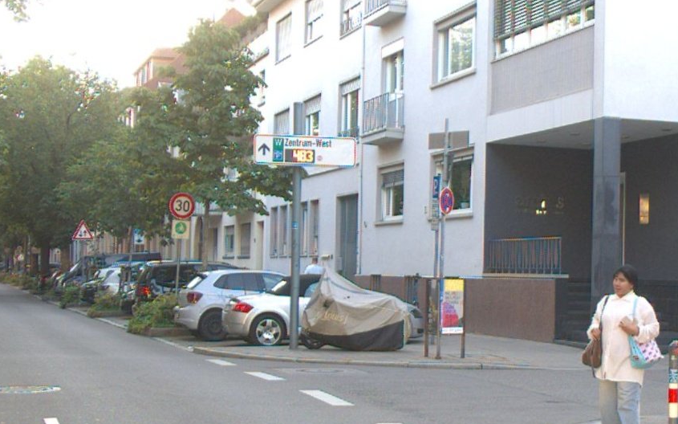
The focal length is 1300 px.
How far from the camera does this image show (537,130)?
84.6 ft

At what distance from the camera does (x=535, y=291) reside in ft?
84.1

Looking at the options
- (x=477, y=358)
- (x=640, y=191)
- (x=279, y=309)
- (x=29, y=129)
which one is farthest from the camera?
(x=29, y=129)

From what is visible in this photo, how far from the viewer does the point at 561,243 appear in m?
25.0

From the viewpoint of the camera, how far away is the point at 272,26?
4836cm

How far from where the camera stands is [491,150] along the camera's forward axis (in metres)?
28.2

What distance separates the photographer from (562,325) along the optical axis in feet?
81.1

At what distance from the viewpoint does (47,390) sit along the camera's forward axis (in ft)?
49.3

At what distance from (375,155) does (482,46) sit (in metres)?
7.77

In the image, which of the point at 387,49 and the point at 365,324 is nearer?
the point at 365,324

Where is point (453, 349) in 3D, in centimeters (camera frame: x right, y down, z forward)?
(207, 236, 2316)

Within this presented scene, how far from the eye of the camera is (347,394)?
14854 mm

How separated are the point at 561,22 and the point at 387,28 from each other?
1040 cm

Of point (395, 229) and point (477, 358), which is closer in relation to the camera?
point (477, 358)

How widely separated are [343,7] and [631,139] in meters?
15.0

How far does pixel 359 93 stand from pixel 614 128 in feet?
50.9

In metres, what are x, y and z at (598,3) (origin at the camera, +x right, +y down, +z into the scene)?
(4.71, -3.61, 23.48)

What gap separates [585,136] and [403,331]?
21.5 ft

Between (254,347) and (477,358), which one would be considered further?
(254,347)

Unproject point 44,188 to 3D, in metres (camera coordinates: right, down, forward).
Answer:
(-13.97, -1.07, 62.46)

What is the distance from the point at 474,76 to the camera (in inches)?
1144

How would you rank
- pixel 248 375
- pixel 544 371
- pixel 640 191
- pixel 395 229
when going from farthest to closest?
pixel 395 229, pixel 640 191, pixel 544 371, pixel 248 375

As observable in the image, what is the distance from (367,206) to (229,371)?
60.8ft
